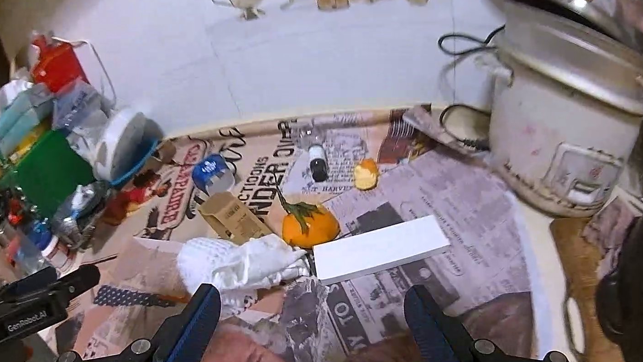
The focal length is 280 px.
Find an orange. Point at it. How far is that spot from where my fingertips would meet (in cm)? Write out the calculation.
Where the fingertips would meet: pixel (312, 294), depth: about 12.9 cm
Orange: pixel (309, 226), depth: about 33.1 cm
Forward = object depth - fingertip depth = 33.1 - 12.9 = 20.2 cm
Right of the fingertips: about -0.2 cm
Down from the fingertips: about -2.6 cm
Total distance = sqrt(forward^2 + right^2 + down^2) = sqrt(20.2^2 + (-0.2)^2 + (-2.6)^2) = 20.4 cm
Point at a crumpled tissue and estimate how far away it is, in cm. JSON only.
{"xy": [268, 261], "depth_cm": 29.5}
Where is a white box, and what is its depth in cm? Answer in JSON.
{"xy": [379, 247], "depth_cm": 31.4}
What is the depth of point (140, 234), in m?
0.454
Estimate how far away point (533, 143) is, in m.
0.249
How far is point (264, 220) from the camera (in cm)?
40.6
